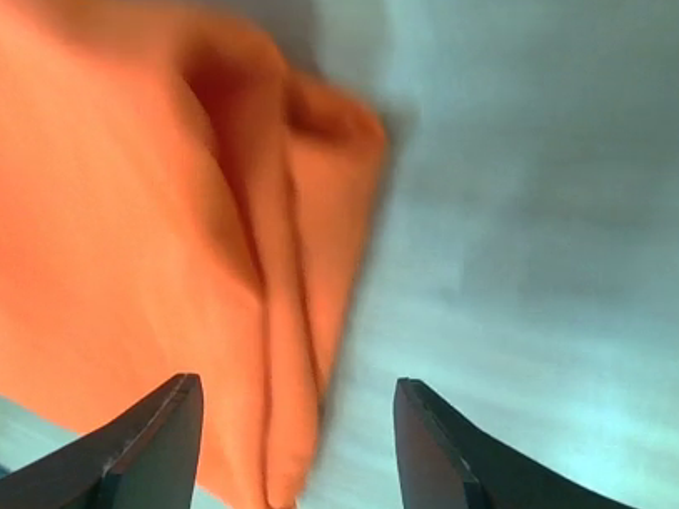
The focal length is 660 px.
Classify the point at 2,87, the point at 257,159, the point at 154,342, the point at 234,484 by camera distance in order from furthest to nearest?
the point at 234,484 → the point at 154,342 → the point at 2,87 → the point at 257,159

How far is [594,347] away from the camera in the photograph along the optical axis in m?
0.156

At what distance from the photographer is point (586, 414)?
0.167 m

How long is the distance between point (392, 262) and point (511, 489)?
97mm

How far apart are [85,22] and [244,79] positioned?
36 mm

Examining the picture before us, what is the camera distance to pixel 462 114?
0.470ft

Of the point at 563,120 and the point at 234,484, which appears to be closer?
the point at 563,120

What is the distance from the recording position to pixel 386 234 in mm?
170

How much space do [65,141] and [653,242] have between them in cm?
14.1

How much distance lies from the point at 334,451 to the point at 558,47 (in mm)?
157

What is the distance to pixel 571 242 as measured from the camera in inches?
5.73

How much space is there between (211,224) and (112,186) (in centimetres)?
3.3

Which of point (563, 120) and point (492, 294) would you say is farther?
point (492, 294)

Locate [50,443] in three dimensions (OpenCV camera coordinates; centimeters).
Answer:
(-17.5, 11.4, 37.9)

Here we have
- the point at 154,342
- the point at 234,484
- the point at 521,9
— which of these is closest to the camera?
the point at 521,9

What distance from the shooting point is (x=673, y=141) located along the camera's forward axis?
125 mm

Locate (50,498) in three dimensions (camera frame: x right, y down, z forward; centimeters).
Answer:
(-3.3, 2.8, 7.2)

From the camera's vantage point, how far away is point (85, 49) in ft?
0.468

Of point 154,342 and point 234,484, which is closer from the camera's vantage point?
point 154,342

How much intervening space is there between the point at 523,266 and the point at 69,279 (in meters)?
0.139

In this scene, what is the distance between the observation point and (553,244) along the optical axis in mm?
148

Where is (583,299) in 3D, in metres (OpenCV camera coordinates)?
(0.055, 0.010, 0.151)

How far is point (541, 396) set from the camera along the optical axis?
0.563 ft
